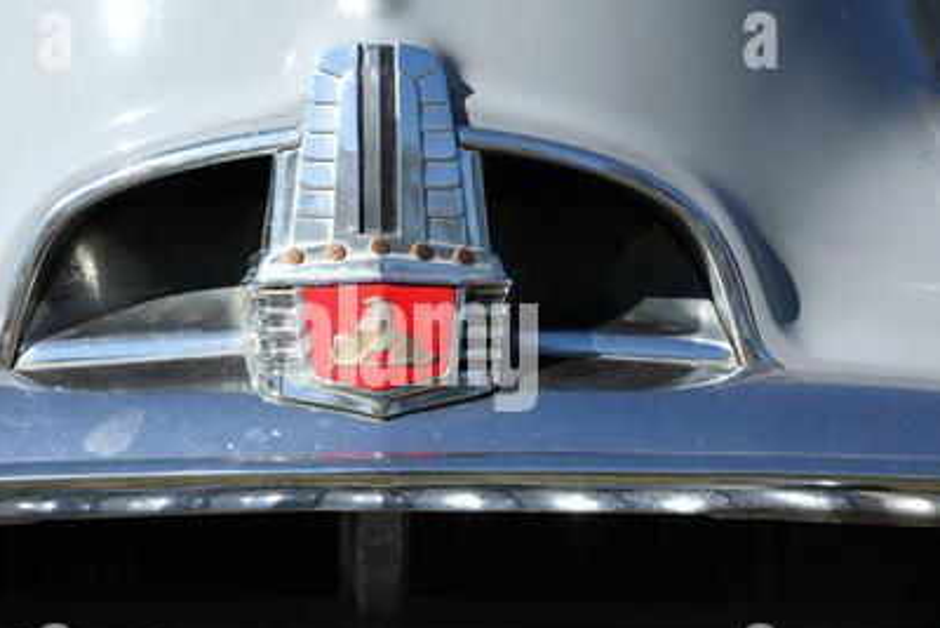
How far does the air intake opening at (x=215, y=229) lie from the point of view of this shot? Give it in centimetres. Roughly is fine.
120 cm
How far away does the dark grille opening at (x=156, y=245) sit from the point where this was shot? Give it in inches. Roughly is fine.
47 in
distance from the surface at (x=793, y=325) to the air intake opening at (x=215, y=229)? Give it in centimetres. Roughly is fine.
29 cm
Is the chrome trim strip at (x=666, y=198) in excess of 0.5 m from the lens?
yep
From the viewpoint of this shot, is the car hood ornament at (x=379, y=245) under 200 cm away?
yep
